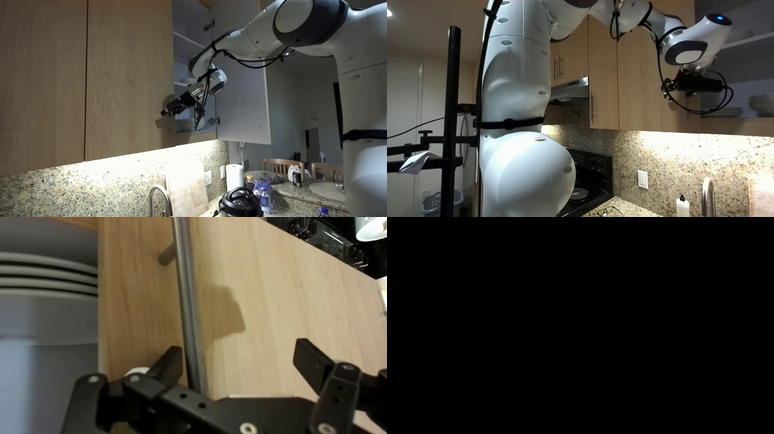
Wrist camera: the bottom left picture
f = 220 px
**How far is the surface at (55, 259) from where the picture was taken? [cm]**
Its depth is about 15.9 centimeters.

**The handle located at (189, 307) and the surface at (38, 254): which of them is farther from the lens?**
The surface at (38, 254) is more distant.

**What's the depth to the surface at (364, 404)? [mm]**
Estimated at 114 millimeters.

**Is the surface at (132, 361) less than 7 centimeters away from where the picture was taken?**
no

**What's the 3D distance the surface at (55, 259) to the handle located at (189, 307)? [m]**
They're about 0.106 meters apart.

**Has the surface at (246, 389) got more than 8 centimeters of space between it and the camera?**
yes

